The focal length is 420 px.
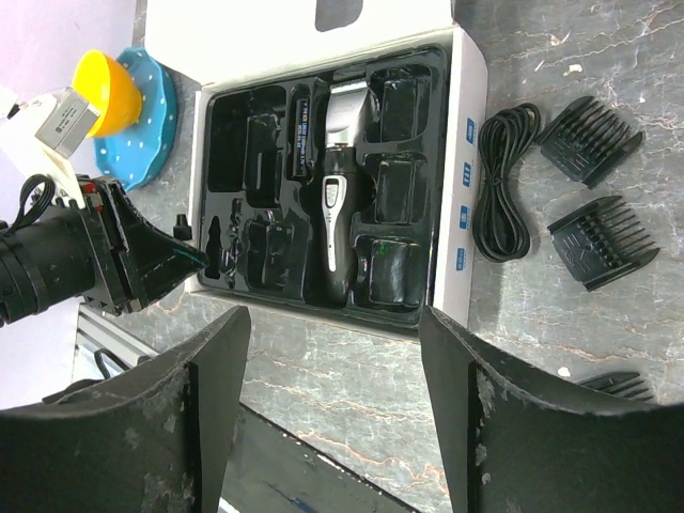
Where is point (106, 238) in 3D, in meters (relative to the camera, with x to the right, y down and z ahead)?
(-0.160, -0.013, 0.284)

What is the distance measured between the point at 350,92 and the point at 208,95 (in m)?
0.164

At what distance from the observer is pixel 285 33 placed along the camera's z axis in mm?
347

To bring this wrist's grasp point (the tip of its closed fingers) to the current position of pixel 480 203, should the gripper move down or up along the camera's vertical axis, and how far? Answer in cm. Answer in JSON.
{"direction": "up", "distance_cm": 5.9}

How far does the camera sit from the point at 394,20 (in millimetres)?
288

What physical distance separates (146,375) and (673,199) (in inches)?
11.54

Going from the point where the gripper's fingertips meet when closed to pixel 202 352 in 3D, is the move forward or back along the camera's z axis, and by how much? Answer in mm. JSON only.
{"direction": "back", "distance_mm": 49}

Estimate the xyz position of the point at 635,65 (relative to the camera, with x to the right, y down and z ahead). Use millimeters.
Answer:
(184, -119, 257)

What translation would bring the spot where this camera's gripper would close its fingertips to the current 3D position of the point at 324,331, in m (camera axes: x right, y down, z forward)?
(-0.013, 0.050, 0.250)

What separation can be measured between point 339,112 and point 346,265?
12.3 centimetres

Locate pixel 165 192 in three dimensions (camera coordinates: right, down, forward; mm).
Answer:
(-234, -86, 558)

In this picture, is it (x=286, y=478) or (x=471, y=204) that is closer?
(x=471, y=204)

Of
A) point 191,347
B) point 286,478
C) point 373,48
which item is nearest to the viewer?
point 191,347

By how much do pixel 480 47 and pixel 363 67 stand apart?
0.291 feet

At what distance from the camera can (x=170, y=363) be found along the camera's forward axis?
0.304 ft

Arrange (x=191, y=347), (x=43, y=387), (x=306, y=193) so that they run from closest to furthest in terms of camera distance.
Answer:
(x=191, y=347), (x=306, y=193), (x=43, y=387)

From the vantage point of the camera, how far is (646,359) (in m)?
0.253

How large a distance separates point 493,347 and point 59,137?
28.7 cm

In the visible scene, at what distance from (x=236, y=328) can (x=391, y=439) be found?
27.3cm

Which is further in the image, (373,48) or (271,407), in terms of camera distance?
(271,407)

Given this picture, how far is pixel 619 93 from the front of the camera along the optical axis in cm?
26.2

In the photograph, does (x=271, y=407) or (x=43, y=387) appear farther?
(x=43, y=387)

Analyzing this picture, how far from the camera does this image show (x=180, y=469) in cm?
8.4

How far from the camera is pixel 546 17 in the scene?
287mm

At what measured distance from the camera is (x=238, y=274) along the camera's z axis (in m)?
0.393

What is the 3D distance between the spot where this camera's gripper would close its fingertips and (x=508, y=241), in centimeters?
18.5

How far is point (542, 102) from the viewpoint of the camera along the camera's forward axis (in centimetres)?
28.8
